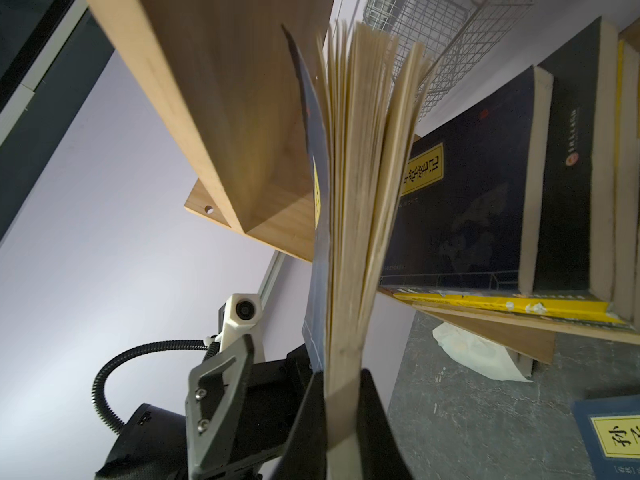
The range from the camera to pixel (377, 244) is 3.1 in.
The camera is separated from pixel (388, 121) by 3.1 in.
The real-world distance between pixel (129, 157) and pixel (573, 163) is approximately 32.0 in.
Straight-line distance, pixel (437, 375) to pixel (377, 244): 22.4 in.
